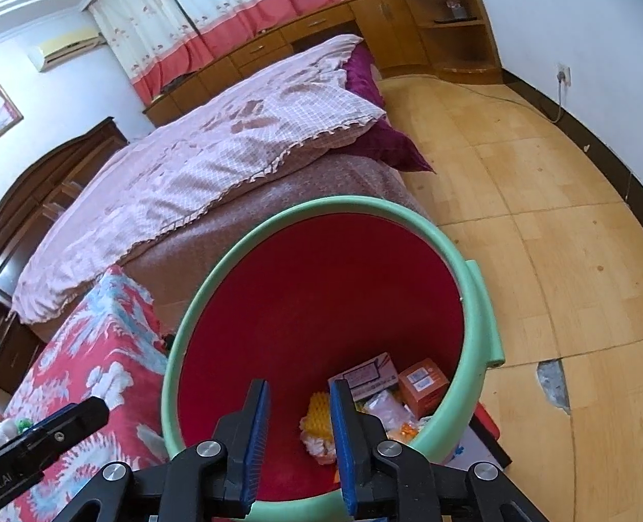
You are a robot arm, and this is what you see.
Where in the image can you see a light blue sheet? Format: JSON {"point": null}
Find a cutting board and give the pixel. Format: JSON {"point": null}
